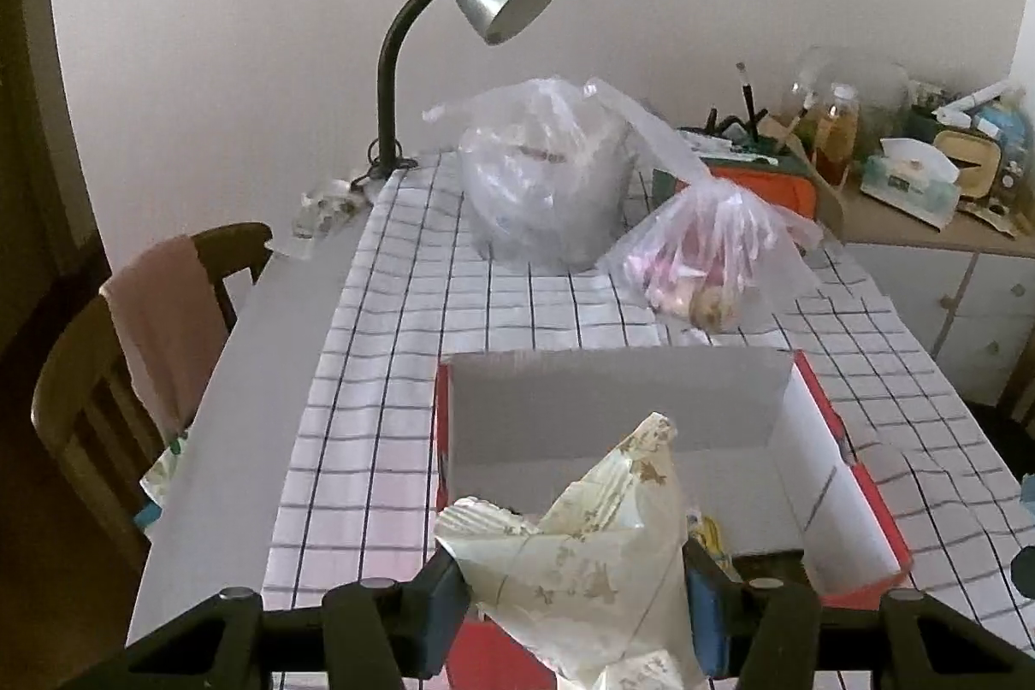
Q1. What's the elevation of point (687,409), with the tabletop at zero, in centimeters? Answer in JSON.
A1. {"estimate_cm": 4.9}

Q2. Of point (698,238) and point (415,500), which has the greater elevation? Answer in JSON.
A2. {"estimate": "point (698,238)"}

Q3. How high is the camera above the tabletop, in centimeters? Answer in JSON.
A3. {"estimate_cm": 39.4}

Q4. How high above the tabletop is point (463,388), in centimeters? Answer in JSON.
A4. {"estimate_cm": 8.2}

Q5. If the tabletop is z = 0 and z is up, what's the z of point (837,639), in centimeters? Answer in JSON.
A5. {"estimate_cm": 31.1}

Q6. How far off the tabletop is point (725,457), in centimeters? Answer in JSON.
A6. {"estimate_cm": 0.0}

